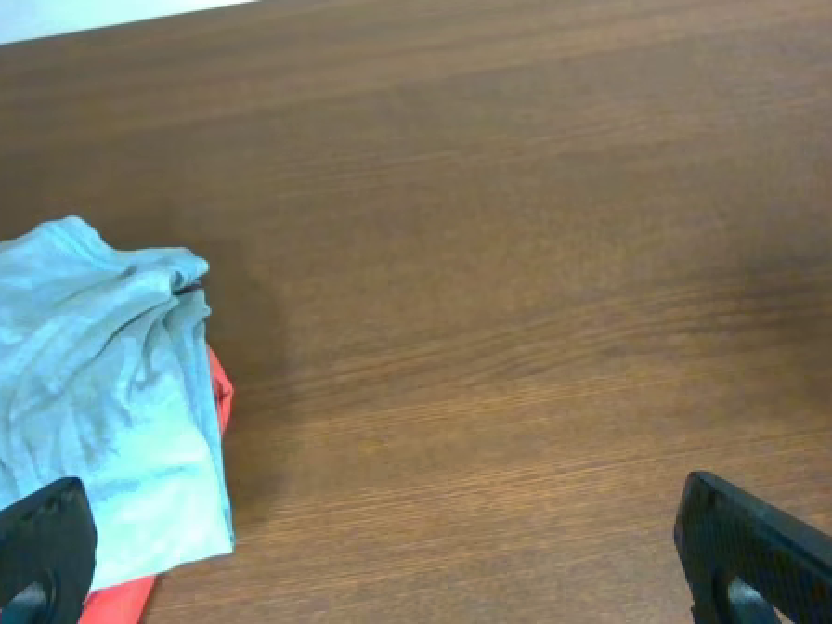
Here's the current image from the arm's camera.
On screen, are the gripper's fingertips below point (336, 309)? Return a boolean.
True.
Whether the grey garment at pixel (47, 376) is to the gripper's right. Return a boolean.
False
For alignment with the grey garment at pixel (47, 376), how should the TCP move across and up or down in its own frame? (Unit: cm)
Left: 17.2 centimetres; down: 9.8 centimetres.
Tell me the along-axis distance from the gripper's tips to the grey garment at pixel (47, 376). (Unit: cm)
18.2 centimetres.
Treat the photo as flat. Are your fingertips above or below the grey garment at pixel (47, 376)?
Below.
